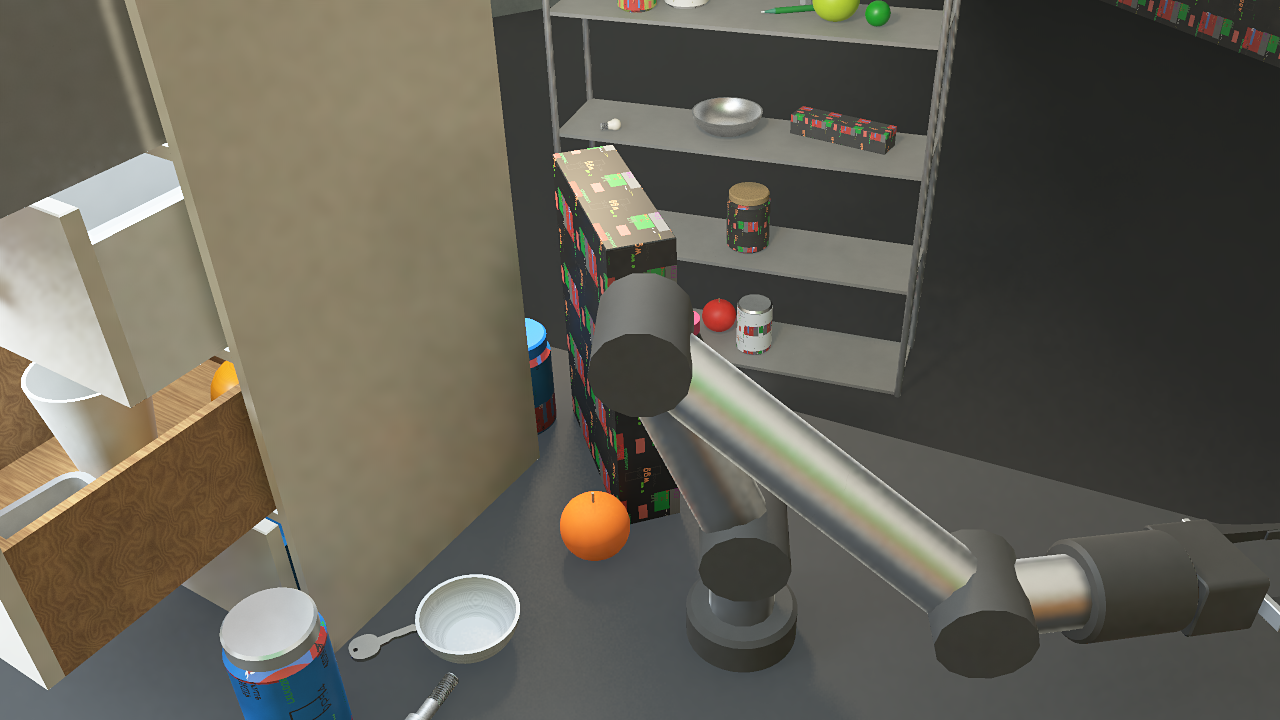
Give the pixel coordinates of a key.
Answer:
(374, 644)

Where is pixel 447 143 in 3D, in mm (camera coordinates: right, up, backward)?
(-142, 159, -822)

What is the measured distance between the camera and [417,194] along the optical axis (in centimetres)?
81.0

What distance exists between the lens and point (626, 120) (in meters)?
2.200

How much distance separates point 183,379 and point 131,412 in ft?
0.411

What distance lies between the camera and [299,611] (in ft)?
2.441

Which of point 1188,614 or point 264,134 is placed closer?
point 264,134

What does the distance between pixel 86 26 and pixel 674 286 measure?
0.370m

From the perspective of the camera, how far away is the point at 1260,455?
6.750 ft

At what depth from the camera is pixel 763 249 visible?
2.243 meters

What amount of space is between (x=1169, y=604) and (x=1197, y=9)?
12.005ft

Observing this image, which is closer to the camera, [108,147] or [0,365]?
[108,147]

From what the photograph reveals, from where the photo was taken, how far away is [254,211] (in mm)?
685

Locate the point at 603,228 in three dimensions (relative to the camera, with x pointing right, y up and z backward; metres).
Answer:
(-0.028, 0.100, -0.853)

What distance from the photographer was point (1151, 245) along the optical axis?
2.684 metres

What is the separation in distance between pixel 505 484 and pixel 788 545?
1.060 feet

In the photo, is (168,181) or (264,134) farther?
(168,181)

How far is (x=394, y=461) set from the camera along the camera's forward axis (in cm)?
87.8

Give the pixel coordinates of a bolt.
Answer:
(435,698)
